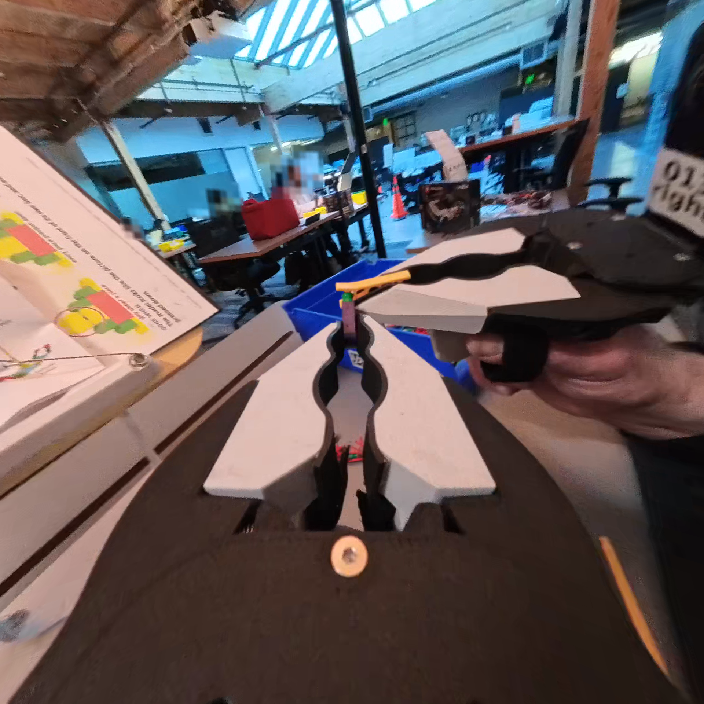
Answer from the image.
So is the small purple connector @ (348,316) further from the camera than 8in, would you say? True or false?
False
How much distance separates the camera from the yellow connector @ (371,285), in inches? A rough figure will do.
6in
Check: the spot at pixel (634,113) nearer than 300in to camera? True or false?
True
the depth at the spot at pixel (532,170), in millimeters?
2564mm
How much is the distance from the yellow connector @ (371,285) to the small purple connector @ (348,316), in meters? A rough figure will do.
0.02m
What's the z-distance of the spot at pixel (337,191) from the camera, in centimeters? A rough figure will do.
291cm
